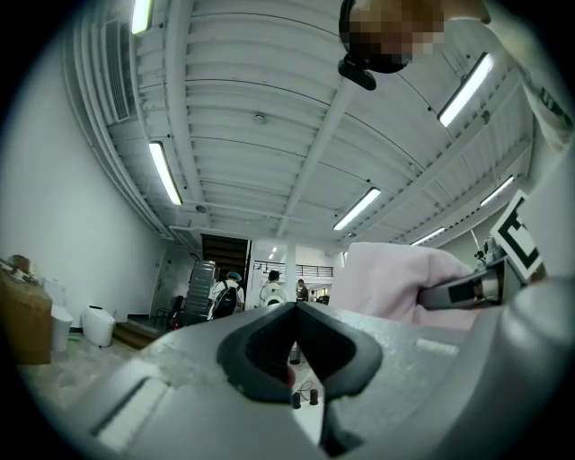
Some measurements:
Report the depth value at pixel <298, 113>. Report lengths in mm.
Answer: approx. 1157 mm
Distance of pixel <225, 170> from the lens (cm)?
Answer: approx. 176.1 cm
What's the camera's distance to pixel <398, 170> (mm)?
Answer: approx. 1657 mm
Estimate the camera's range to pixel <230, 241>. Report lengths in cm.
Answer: approx. 334.1 cm
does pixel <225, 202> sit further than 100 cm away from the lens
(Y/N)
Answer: Y
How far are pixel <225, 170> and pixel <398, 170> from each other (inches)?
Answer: approx. 103.1 in
